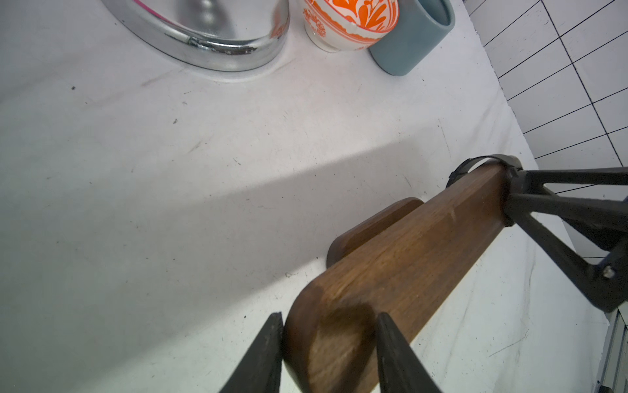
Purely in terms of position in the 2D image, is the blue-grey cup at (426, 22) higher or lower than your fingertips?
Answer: In the 2D image, the blue-grey cup at (426, 22) appears higher than the fingertips.
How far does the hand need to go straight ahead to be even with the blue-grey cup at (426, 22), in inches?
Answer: Around 8.5 inches to go.
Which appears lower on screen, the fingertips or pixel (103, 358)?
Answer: Pixel (103, 358) is lower in the photo.
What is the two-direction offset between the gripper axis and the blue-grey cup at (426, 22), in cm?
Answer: Move the gripper 10.4 centimetres to the right and 13.6 centimetres up.
